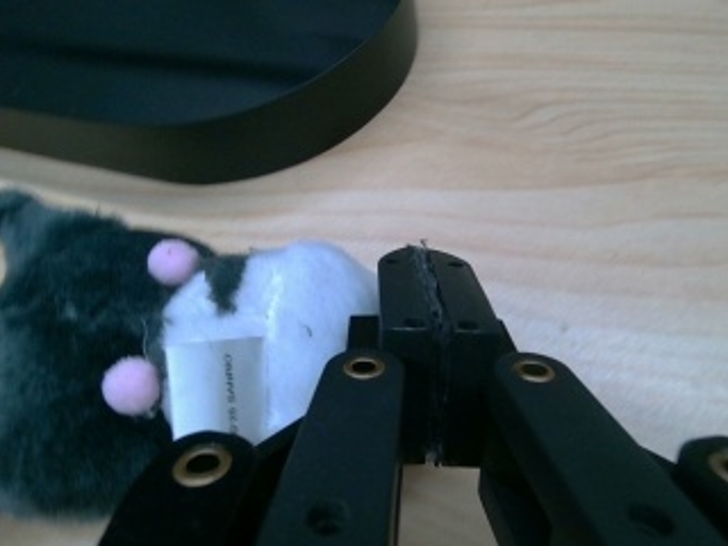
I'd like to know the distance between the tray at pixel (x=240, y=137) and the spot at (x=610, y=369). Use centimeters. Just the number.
13.2

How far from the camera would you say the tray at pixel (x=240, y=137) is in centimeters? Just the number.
16.5

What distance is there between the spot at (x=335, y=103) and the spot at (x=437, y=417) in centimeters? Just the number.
12.3

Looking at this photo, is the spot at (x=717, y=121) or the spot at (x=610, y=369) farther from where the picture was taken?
spot at (x=717, y=121)

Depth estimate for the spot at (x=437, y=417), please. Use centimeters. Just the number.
8.0

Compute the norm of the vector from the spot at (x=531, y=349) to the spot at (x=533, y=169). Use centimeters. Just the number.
6.4

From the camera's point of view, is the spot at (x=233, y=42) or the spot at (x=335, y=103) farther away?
spot at (x=233, y=42)

